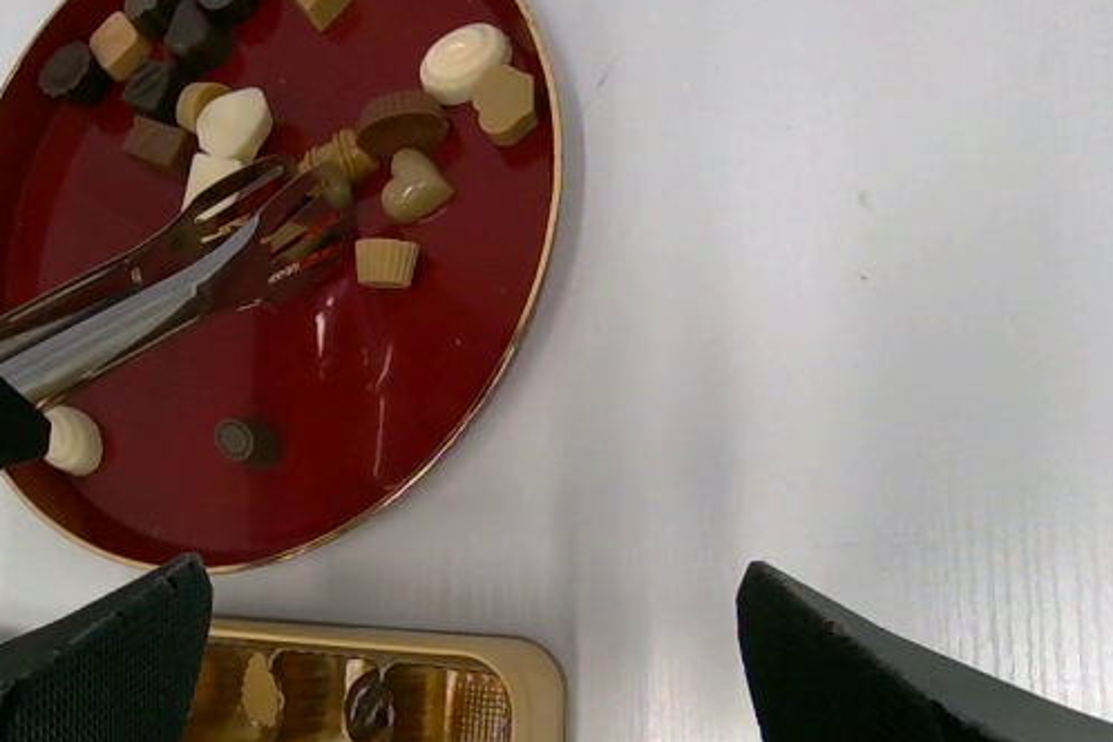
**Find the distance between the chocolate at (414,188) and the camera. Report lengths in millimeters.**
347

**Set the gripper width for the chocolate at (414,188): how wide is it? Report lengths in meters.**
0.025

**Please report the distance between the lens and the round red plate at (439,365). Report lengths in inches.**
13.6

